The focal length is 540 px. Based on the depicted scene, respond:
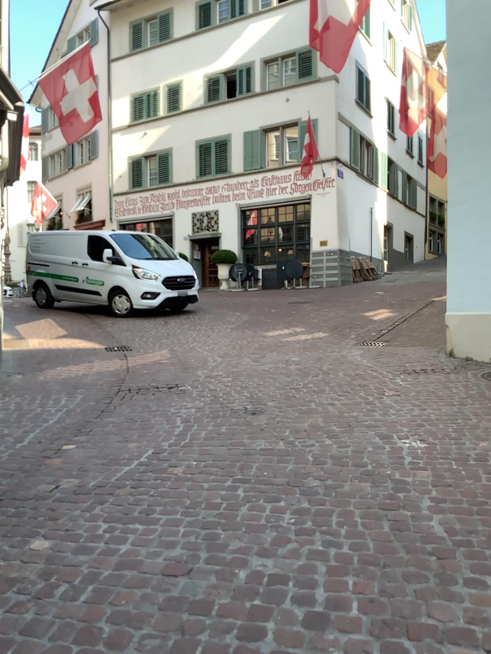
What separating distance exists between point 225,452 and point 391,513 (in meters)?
1.25

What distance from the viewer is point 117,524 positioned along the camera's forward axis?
2.65 m

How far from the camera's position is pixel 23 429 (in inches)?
163

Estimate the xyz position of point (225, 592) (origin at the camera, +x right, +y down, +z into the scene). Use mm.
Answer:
(-82, 1022, 2055)

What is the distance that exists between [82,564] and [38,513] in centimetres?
64

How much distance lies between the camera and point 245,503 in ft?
9.11

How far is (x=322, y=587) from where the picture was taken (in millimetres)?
2051

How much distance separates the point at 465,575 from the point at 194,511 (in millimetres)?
1287

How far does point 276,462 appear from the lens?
10.8ft

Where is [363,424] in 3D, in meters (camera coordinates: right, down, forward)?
(0.85, 0.72, 3.92)

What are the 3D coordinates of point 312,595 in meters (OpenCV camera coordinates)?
(0.24, 1.01, 2.01)

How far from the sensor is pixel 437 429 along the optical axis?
12.3 ft

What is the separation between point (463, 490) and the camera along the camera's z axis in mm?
2799

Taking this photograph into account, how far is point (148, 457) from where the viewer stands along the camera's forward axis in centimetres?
350

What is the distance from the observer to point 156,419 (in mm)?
4301

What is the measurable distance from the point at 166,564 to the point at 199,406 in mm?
2346
